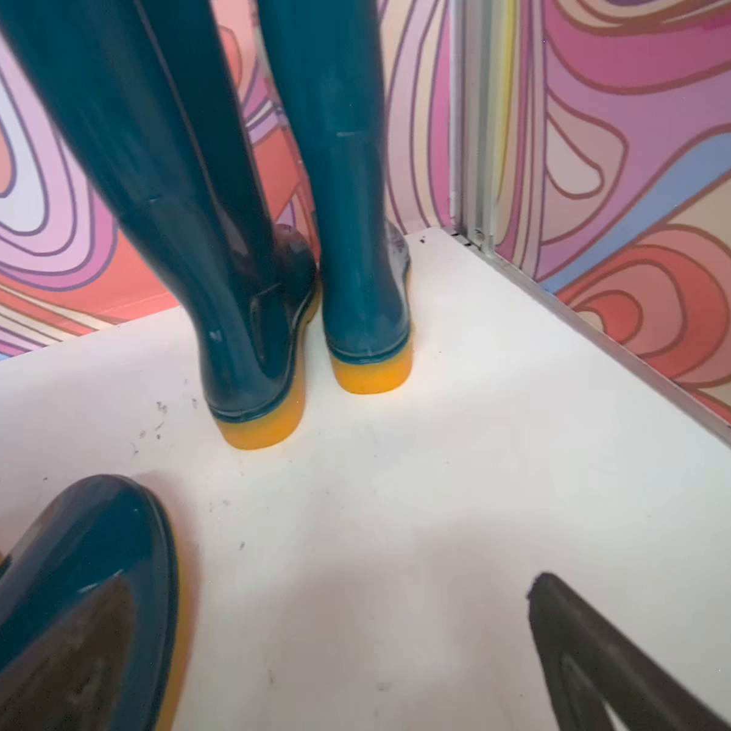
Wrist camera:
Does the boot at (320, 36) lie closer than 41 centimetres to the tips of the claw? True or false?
True
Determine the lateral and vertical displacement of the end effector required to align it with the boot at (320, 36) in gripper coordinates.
Left 0.7 centimetres; up 12.2 centimetres
